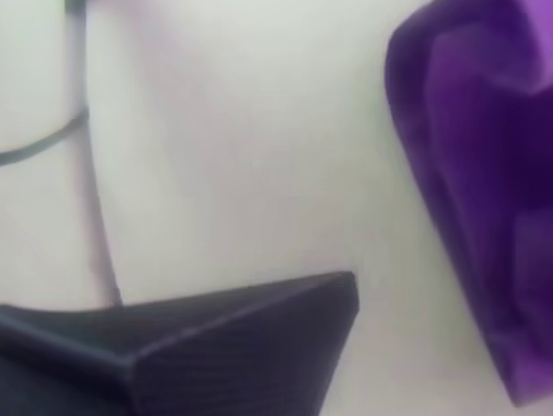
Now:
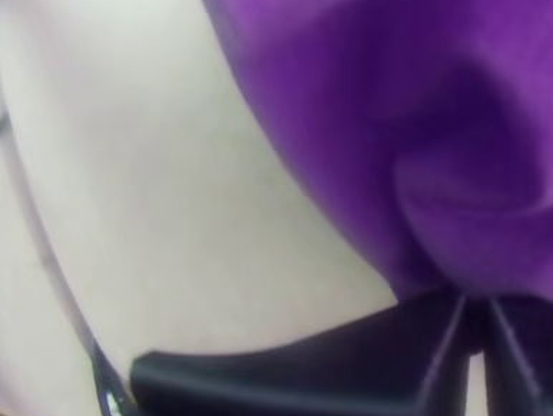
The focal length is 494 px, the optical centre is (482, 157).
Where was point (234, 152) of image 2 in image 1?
[350, 187]
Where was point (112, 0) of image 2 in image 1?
[236, 27]
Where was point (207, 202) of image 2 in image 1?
[309, 230]
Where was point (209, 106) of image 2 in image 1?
[332, 142]
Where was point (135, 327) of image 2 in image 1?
hidden
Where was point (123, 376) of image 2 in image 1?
hidden
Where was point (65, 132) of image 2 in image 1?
[153, 142]
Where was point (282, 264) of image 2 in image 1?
[379, 295]
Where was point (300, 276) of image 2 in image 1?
[394, 308]
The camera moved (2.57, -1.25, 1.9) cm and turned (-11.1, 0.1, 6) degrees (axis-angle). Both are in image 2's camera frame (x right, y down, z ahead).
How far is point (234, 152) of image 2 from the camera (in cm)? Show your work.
Match in image 1: (350, 187)
Lens distortion: too large to triangulate
Depth ~ 11.3 cm
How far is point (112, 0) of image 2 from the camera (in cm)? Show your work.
Match in image 1: (236, 27)
Lens distortion: too large to triangulate
Depth ~ 10.8 cm
